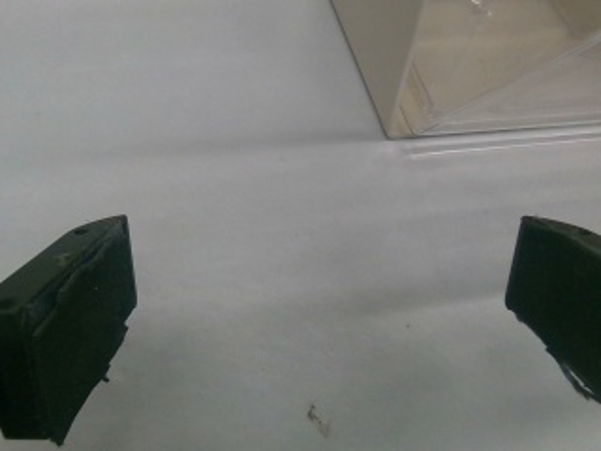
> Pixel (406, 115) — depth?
15.5 centimetres
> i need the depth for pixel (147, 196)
13.1 centimetres
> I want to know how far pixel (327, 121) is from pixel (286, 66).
3.6 centimetres
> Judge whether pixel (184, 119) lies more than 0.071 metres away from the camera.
yes
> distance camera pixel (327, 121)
16.0 centimetres
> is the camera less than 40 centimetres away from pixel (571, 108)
yes
